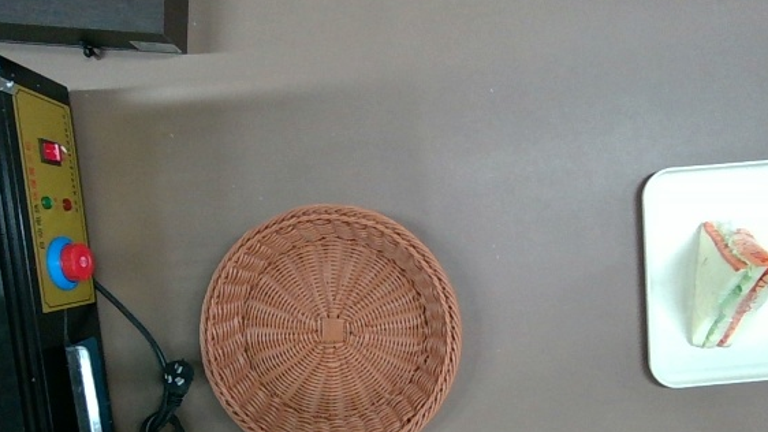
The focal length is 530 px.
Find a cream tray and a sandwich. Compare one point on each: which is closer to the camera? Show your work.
Cream tray: pixel (673, 261), depth ≈ 63.6 cm
Sandwich: pixel (730, 282), depth ≈ 55.7 cm
Comparison: 55.7 < 63.6
Closer: sandwich
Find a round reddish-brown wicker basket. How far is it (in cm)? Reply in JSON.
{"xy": [332, 334], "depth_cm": 63.0}
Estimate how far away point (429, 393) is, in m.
0.606
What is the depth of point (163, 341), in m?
0.648
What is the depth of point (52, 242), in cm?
55.3
